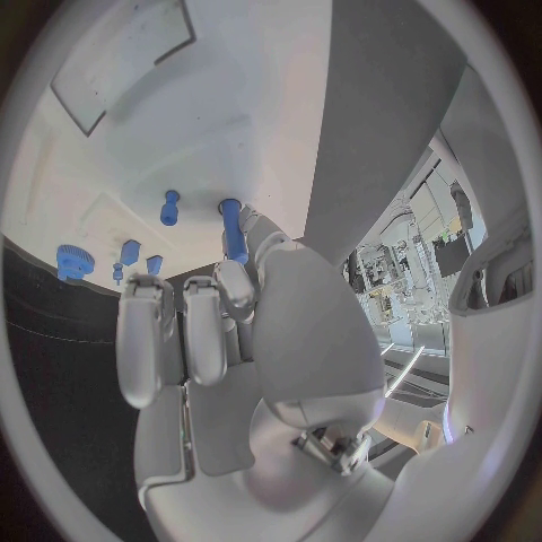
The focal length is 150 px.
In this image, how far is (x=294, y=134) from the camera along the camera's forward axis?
90 millimetres

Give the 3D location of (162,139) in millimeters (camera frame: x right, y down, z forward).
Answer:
(-63, -64, 67)

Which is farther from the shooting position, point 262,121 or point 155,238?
point 155,238

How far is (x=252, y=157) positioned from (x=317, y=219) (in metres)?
0.126

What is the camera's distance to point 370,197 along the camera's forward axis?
172mm

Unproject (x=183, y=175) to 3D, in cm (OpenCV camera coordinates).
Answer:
(-5.9, -5.5, 9.2)

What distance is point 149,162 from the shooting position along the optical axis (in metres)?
0.074

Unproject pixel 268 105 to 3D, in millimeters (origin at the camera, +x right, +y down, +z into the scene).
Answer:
(2, -79, 70)

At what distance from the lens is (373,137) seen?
0.095 metres

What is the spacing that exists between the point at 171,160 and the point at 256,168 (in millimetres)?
63

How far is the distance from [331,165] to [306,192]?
3.4 centimetres

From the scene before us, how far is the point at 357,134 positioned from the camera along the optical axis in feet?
0.308

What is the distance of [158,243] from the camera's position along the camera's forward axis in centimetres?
14.6

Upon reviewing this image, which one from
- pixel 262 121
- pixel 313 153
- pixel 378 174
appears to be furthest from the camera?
pixel 378 174

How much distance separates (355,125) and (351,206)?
4.28 inches

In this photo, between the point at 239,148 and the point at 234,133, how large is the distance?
10 millimetres

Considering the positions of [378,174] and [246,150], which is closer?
[246,150]

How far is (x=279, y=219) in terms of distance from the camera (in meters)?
0.174

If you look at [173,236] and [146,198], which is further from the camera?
[173,236]

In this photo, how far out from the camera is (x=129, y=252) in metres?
0.121

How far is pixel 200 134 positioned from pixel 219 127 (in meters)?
0.012

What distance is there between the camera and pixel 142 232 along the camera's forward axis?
122mm

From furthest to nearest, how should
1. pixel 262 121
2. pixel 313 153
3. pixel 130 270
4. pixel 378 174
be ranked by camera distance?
1. pixel 130 270
2. pixel 378 174
3. pixel 313 153
4. pixel 262 121
